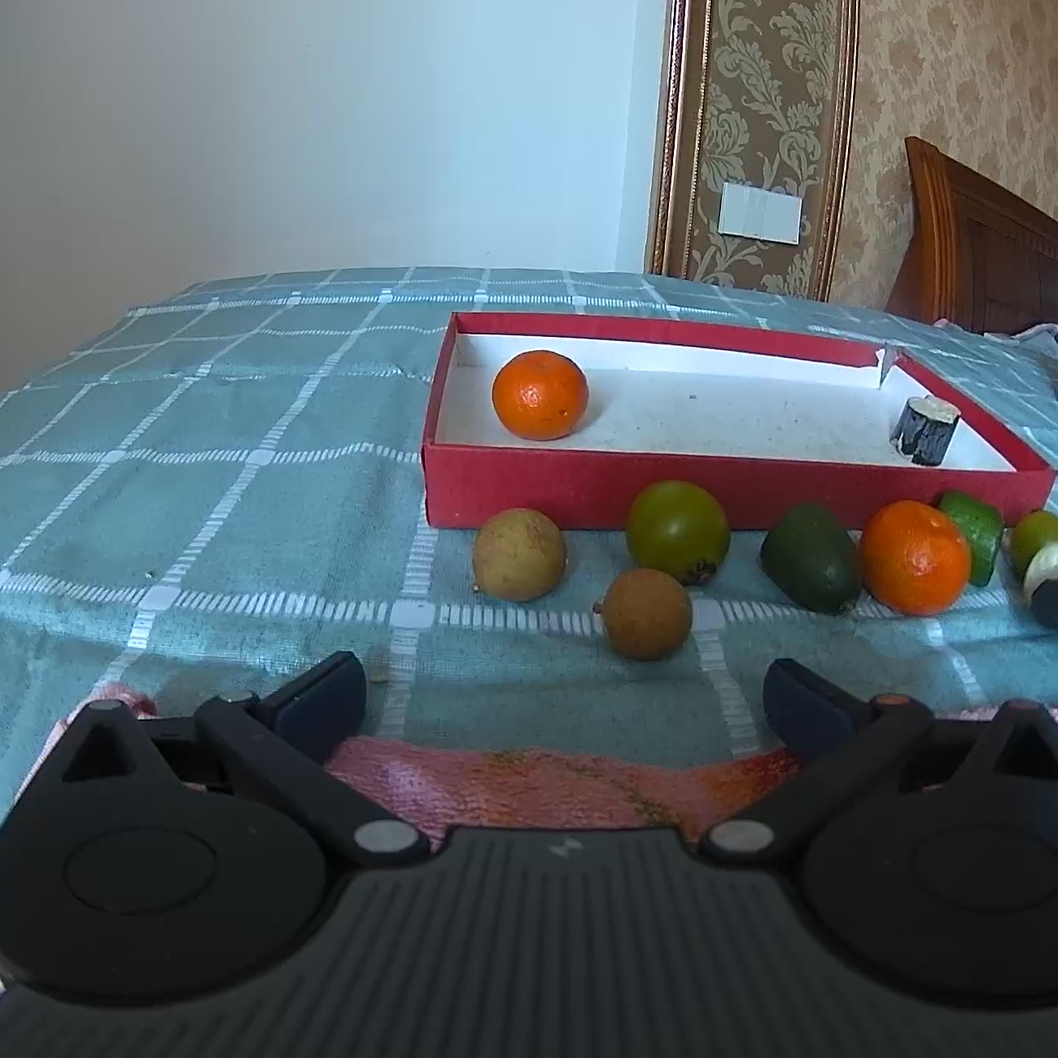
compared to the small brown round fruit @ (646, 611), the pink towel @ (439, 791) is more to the left in this shot.
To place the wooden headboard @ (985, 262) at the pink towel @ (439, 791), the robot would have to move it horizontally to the left in the image.
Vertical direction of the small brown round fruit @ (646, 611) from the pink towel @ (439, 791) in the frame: up
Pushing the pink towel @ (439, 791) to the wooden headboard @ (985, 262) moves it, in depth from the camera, farther
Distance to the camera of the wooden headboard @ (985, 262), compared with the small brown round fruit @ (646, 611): farther.
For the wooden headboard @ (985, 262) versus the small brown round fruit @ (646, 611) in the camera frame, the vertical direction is up.
